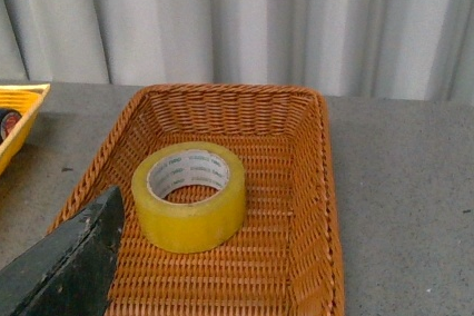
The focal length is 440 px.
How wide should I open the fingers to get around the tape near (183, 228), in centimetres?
10.4
